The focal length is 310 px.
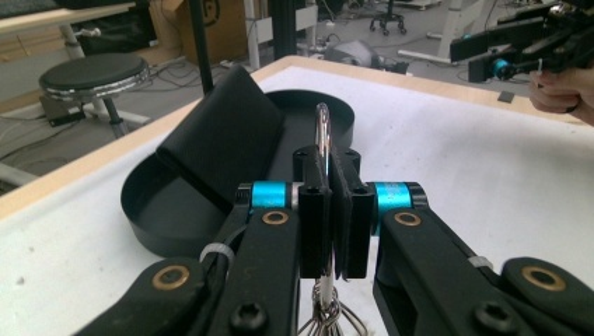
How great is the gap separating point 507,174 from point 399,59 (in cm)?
243.9

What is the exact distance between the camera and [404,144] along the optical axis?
0.377m

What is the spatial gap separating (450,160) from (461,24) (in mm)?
2587

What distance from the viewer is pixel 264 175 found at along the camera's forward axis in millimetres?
324

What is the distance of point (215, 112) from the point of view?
297 mm

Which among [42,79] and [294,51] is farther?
[294,51]

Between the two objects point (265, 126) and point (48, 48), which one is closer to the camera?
point (265, 126)

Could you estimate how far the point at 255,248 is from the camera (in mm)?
62

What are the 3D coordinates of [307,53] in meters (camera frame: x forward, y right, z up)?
(2.484, 0.084, 0.933)

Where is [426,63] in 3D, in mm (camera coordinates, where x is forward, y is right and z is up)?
(2432, 1039, 838)

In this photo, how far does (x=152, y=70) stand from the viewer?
7.975ft

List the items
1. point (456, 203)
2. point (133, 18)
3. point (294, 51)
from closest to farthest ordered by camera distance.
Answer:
point (456, 203) < point (294, 51) < point (133, 18)

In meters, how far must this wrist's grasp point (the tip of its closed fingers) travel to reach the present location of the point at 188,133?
0.182

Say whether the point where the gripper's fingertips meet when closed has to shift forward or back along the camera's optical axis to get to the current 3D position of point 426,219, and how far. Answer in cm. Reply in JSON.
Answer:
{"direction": "back", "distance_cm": 3.9}

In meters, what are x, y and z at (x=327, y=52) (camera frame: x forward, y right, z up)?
(2.035, 0.200, 0.774)

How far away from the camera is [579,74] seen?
0.281 metres

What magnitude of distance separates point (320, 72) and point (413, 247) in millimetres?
556

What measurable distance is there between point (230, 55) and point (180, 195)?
8.234ft

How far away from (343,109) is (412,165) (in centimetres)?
12.1

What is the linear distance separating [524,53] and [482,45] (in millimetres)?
62

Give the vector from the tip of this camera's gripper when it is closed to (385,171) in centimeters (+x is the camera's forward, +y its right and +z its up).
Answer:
(22.4, 8.8, -0.2)

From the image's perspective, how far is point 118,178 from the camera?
1.095ft

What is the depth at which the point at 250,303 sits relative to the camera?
4.8 centimetres

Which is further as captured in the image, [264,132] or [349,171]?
[264,132]

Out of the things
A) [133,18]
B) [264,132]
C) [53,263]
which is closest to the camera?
[53,263]

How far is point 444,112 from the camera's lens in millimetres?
444

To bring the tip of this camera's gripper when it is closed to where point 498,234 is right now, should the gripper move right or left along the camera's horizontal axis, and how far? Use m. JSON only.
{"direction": "right", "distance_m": 0.164}
